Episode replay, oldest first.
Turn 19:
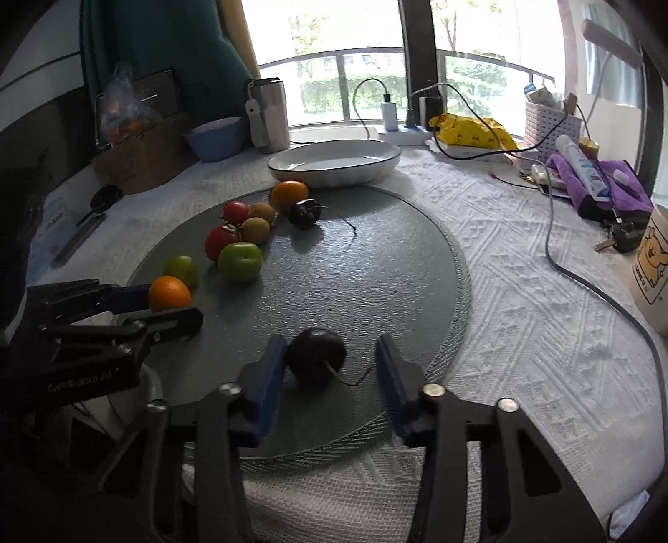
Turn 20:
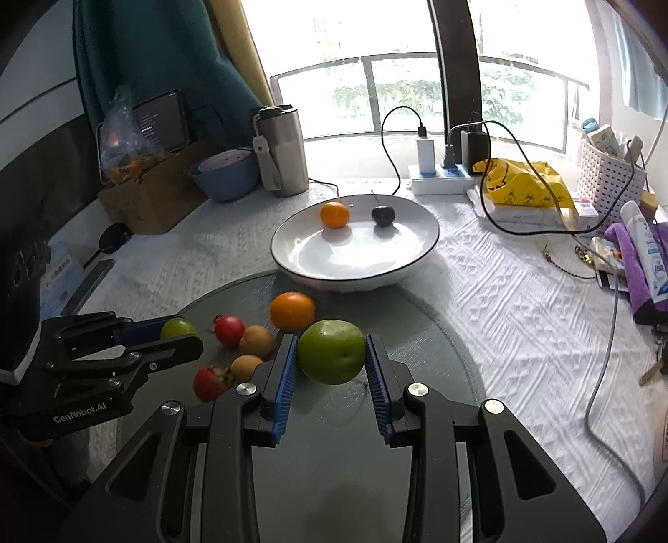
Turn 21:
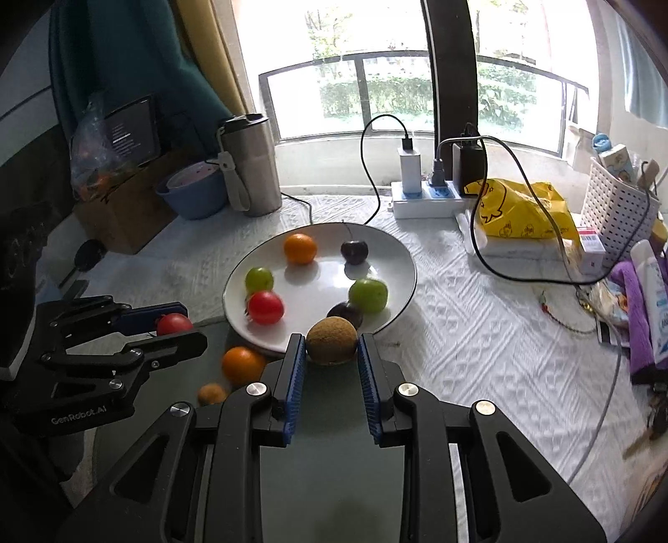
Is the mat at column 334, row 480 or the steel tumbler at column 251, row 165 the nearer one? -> mat
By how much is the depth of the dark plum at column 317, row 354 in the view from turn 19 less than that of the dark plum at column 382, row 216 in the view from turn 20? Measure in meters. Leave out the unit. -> 0.181
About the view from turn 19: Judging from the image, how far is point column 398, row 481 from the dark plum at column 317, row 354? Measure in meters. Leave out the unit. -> 0.070
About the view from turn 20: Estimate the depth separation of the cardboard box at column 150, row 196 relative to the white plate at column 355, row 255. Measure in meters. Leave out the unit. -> 0.112
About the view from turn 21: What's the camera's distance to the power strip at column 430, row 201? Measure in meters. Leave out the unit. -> 0.311
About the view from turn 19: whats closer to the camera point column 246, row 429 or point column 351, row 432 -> point column 246, row 429
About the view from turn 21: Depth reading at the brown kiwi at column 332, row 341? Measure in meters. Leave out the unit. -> 0.114
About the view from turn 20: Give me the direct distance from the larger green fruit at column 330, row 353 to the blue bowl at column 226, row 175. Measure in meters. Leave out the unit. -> 0.428
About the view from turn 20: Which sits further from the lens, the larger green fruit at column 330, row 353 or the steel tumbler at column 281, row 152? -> steel tumbler
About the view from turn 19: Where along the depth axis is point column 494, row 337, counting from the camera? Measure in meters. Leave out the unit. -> 0.124
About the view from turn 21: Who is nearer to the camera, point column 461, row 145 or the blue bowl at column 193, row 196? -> point column 461, row 145
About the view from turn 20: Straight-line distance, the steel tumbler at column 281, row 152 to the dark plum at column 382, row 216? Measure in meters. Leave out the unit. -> 0.218
